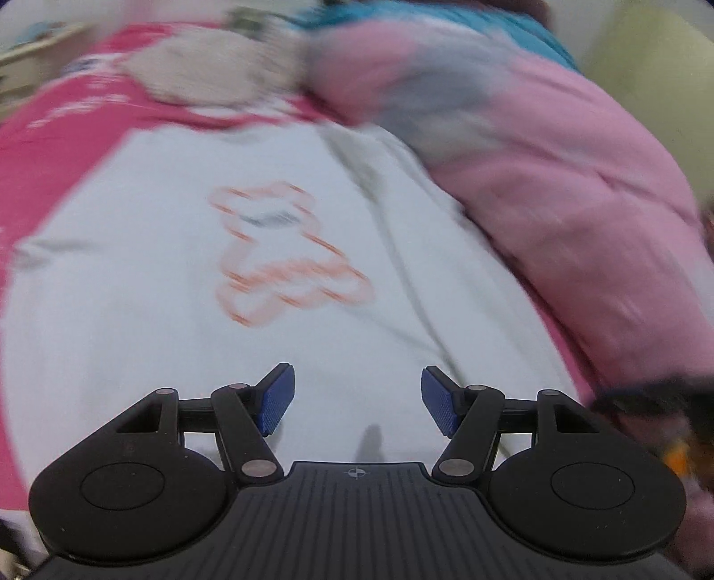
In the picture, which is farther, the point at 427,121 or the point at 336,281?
the point at 427,121

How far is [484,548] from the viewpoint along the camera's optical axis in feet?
0.131

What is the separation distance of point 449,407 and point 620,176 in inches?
16.32

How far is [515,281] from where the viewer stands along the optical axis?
0.388 metres

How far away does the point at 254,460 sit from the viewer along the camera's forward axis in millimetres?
62

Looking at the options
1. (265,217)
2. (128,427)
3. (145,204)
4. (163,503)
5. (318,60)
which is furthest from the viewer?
(318,60)

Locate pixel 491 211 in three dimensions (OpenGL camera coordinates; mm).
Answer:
(167, 105, -395)

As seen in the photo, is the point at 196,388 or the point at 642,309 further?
the point at 642,309

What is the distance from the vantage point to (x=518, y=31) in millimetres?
438

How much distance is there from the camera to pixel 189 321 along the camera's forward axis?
220 millimetres

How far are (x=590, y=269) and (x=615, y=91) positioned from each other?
1.716m

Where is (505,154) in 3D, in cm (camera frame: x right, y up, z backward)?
(17.7, 16.9, -35.6)

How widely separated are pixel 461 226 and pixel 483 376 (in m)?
0.204

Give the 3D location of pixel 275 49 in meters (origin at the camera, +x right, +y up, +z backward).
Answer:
(-0.163, 0.471, -0.507)

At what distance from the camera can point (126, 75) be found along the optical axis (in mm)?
445

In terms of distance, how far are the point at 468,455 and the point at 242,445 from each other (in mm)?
49

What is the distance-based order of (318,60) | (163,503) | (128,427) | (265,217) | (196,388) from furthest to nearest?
1. (318,60)
2. (265,217)
3. (196,388)
4. (128,427)
5. (163,503)

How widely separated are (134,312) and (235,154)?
0.249 metres

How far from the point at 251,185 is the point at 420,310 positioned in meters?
0.223

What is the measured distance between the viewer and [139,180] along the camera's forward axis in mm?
269

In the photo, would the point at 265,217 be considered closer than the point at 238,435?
No

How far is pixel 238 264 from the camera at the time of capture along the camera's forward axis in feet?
0.891

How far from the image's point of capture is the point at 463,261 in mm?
365
